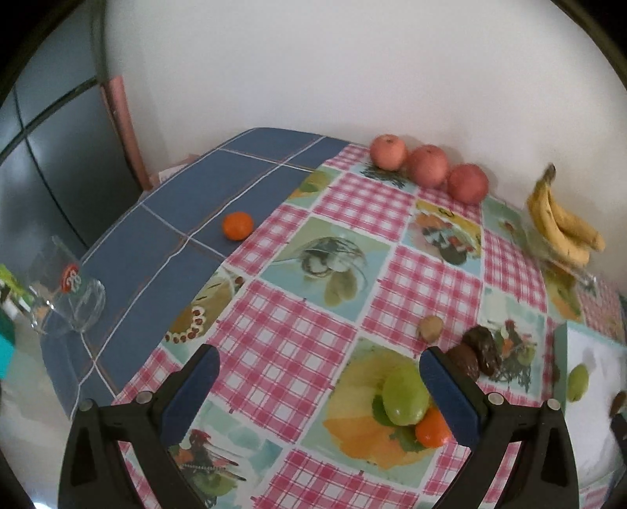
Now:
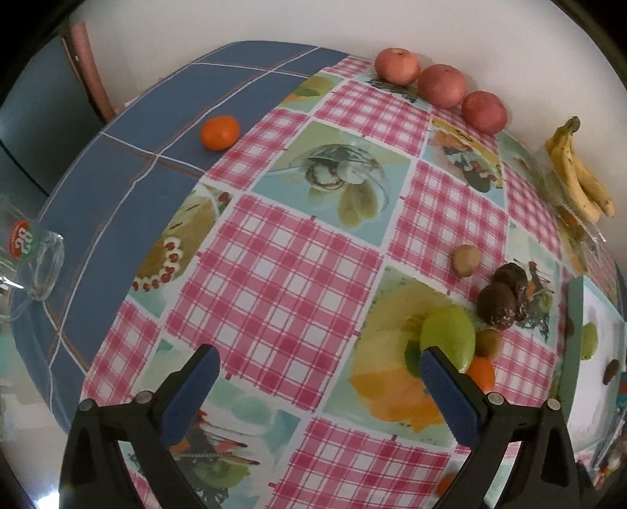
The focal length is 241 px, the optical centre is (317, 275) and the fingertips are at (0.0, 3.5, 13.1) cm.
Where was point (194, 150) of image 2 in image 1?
[217, 237]
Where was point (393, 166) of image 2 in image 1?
[374, 253]
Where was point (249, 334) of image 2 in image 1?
[249, 382]
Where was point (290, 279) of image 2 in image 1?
[283, 345]
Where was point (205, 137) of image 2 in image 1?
[226, 229]
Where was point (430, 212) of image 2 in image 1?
[403, 290]
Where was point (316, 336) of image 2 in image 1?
[300, 388]
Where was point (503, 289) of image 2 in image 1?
[463, 349]
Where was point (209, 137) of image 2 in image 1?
[229, 230]
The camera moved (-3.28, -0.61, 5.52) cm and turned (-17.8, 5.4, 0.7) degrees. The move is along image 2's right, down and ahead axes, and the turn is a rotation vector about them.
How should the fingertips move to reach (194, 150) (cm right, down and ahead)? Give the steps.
In image 1: (217, 237)
Lens distortion: too large to triangulate
Depth ≈ 19.9 cm
Right of the camera ≈ -12.6 cm
Down from the camera ≈ -12.7 cm
Offset = (right, down, depth) - fingertips = (-12.6, -12.7, 19.9) - (0.0, 3.5, 13.1) = (-12.6, -16.2, 6.8) cm
Between the fingers? no
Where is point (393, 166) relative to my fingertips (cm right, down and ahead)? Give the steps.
In image 1: (374, 253)
Lens distortion: too large to triangulate
Depth ≈ 20.9 cm
Right of the camera ≈ 7.4 cm
Down from the camera ≈ -10.5 cm
Offset = (right, down, depth) - fingertips = (7.4, -10.5, 20.9) - (0.0, 3.5, 13.1) = (7.4, -14.0, 7.8) cm
Between the fingers? no
